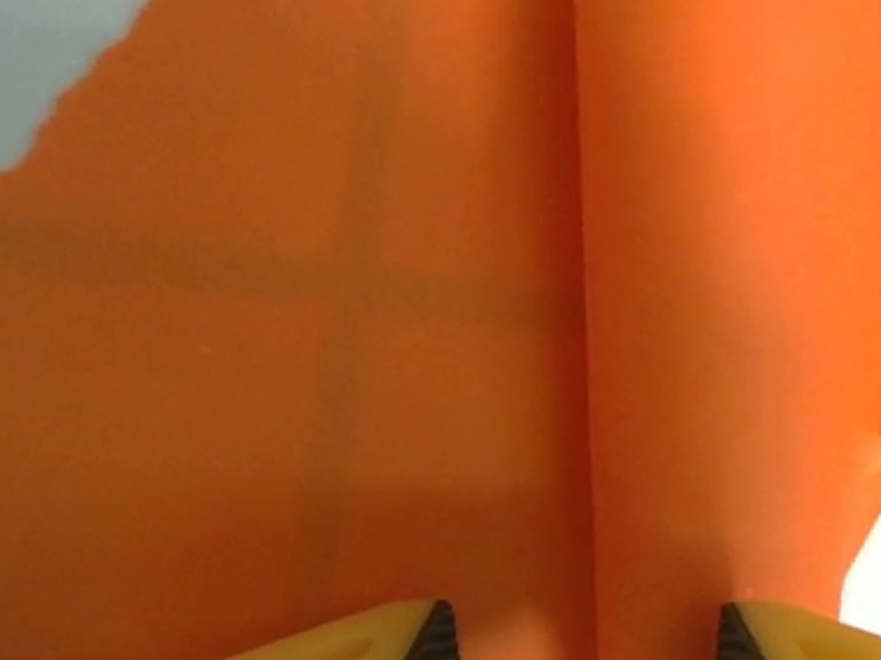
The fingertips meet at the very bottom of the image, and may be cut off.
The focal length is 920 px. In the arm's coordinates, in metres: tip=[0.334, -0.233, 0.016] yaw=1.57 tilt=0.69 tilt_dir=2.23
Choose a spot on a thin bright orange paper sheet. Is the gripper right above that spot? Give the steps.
Thin bright orange paper sheet: at (298, 326)
Going straight down, the gripper lands at: (542, 614)
Offset right in the picture ≈ -0.026 m
Offset up in the picture ≈ 0.033 m
Picture right, in the arm's axes = (cos(yaw), sin(yaw)) = (cos(1.57), sin(1.57)) = (0.001, 1.000)
Picture up, in the arm's axes = (-sin(yaw), cos(yaw)) = (-1.000, 0.001)
Move = offset right * picture right + offset up * picture up = -0.026 * (0.001, 1.000) + 0.033 * (-1.000, 0.001) = (-0.033, -0.026) m
New position = tip + move = (0.334, -0.233) + (-0.033, -0.026) = (0.301, -0.259) m
Length of the move = sqrt((-0.033)^2 + (-0.026)^2) = 0.042 m
Lined up (within 0.02 m)? 0.042 >= 0.02, so no
